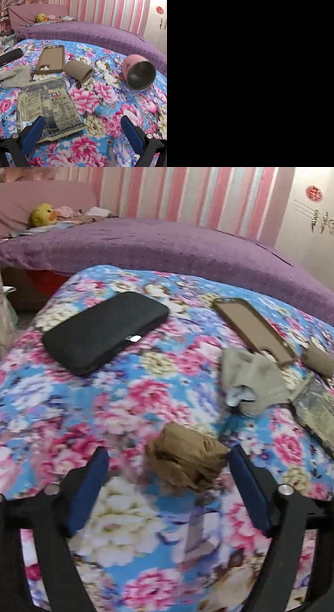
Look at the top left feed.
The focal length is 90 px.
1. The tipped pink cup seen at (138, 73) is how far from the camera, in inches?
I'd say 7.8 in.
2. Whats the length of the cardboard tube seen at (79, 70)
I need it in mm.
That's around 61 mm.
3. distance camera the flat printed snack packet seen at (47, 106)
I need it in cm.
Looks like 13.4 cm.
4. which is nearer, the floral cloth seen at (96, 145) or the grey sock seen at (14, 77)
That would be the floral cloth.
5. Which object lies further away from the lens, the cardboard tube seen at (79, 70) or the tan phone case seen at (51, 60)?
The tan phone case is further.
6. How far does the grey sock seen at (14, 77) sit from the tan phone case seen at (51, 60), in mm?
The distance is about 116 mm.
